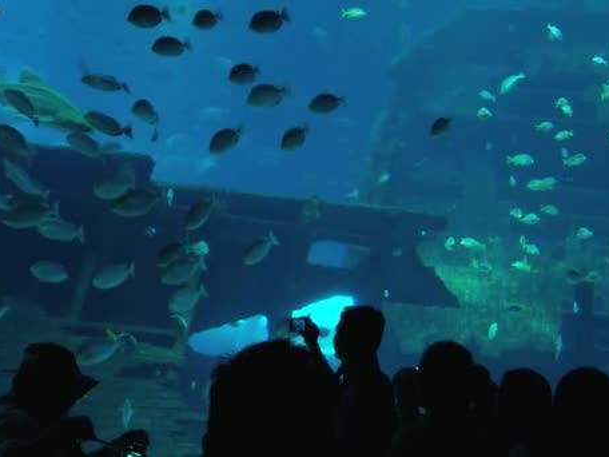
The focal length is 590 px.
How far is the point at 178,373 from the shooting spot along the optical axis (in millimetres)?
9261

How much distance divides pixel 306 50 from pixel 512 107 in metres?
26.9

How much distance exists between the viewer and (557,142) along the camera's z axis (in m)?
21.4

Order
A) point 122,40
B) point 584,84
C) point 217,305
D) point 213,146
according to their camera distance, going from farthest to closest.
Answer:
point 122,40
point 584,84
point 217,305
point 213,146

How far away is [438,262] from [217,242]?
23.6 feet

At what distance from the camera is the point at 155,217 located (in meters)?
10.9

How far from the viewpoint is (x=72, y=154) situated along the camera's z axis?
33.6 ft

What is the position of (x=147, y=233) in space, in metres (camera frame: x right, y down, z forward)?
(-2.78, 0.08, 10.55)

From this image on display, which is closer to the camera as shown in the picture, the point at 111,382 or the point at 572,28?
the point at 111,382

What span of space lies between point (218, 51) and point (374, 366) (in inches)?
2111

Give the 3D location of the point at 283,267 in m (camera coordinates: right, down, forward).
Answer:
(-0.44, 0.84, 12.65)

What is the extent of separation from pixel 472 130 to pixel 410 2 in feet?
96.5

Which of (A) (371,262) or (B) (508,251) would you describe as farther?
(B) (508,251)

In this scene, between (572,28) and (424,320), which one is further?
(572,28)

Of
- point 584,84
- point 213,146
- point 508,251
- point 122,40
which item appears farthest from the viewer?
point 122,40

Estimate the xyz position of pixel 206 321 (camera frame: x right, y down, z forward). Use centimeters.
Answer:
(-202, 191, 1220)

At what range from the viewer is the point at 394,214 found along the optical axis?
12915 mm

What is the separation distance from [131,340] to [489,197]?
14.3 meters

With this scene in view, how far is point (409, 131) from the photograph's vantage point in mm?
23201

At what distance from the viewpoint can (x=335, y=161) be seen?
1963 inches

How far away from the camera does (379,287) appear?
536 inches

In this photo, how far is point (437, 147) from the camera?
74.8 ft

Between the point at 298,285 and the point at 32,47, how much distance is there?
55590mm
